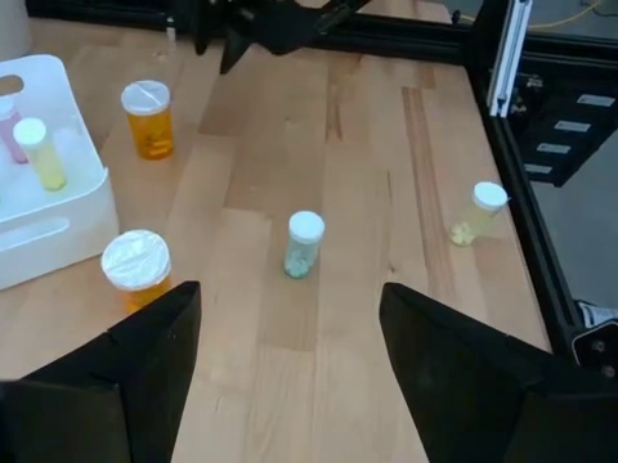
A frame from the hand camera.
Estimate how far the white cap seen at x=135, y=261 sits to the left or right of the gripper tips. 9cm to the left
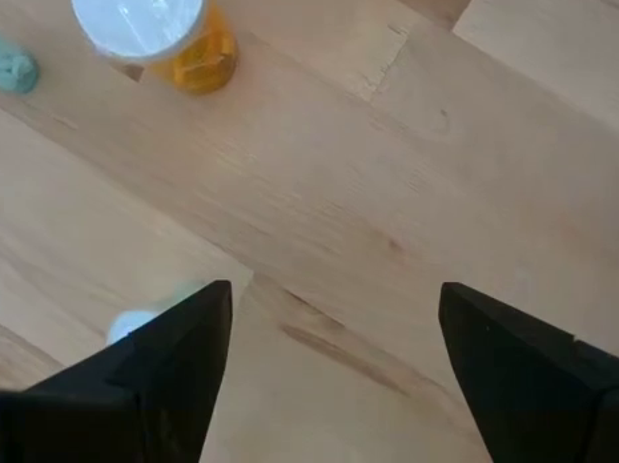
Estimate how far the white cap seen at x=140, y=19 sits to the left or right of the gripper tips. 6cm to the left
